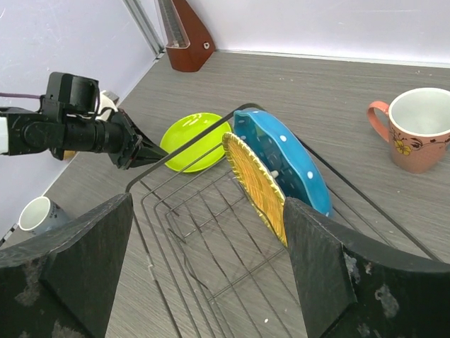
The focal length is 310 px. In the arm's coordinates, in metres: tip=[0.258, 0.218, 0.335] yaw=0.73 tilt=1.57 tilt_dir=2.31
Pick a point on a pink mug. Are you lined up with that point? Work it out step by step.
Pink mug: at (425, 113)
Spot straight below the gripper: (300, 333)
Error right in the image ≈ 0.223 m
Error up in the image ≈ 0.243 m
Image right, in the arm's axes = (cos(yaw), sin(yaw)) = (cos(0.73), sin(0.73)) = (0.745, 0.667)
Image up, in the arm's axes = (-sin(yaw), cos(yaw)) = (-0.667, 0.745)
Move = error right × image right + error up × image up = 0.223 × (0.745, 0.667) + 0.243 × (-0.667, 0.745) = (0.004, 0.330) m
Target = tip + move = (0.258, 0.218) + (0.004, 0.330) = (0.262, 0.548) m
Distance to move = √(0.004² + 0.330²) = 0.330 m
Lined up (within 0.02 m)? 0.330 ≥ 0.02, so no
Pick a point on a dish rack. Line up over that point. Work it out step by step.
Dish rack: at (219, 265)
Spot straight below the gripper: (300, 333)
Error right in the image ≈ -0.103 m
Error up in the image ≈ 0.101 m
Image right, in the arm's axes = (cos(yaw), sin(yaw)) = (cos(0.73), sin(0.73)) = (0.745, 0.667)
Image up, in the arm's axes = (-sin(yaw), cos(yaw)) = (-0.667, 0.745)
Move = error right × image right + error up × image up = -0.103 × (0.745, 0.667) + 0.101 × (-0.667, 0.745) = (-0.144, 0.007) m
Target = tip + move = (0.258, 0.218) + (-0.144, 0.007) = (0.114, 0.225) m
Distance to move = √((-0.144)² + 0.007²) = 0.144 m
Lined up to begin with (within 0.02 m)? 0.144 ≥ 0.02, so no
